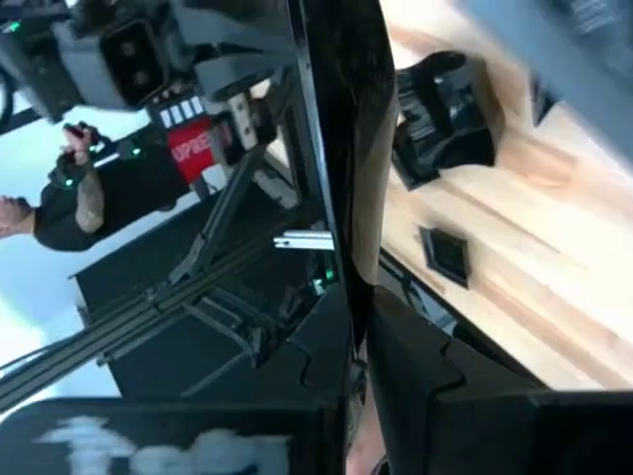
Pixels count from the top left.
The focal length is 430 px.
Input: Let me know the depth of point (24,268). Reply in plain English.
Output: Point (24,268) has a depth from the camera of 88.3in.
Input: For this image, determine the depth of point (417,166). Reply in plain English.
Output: The distance between the camera and point (417,166) comes out to 16.4in.
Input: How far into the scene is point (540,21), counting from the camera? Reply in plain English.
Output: Point (540,21) is at a depth of 3.9in.
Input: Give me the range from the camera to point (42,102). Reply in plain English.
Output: The range from the camera to point (42,102) is 11.5in.
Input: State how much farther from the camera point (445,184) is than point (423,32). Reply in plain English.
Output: The additional distance from the camera to point (445,184), beyond point (423,32), is 3.1in.
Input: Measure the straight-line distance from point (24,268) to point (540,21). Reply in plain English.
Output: The distance separating point (24,268) and point (540,21) is roughly 105.1in.
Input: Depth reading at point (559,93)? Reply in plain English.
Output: The camera sees point (559,93) at a depth of 4.2in.
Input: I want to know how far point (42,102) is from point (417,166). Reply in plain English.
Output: A straight line from point (42,102) to point (417,166) would be 12.3in long.
